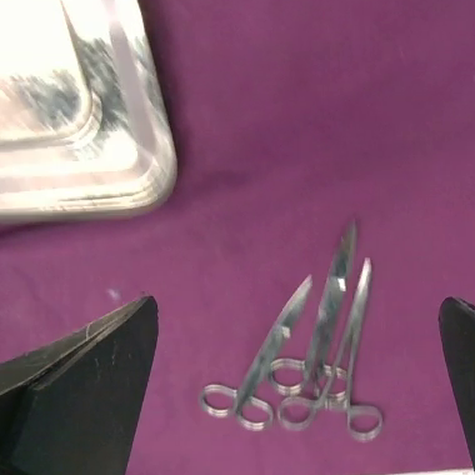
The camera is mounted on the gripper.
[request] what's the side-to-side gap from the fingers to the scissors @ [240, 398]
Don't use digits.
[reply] left four centimetres
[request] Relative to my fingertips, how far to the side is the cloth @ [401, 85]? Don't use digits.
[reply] right five centimetres
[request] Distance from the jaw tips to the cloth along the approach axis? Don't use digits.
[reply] eleven centimetres
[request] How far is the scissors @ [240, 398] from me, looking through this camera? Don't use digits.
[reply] thirty-three centimetres
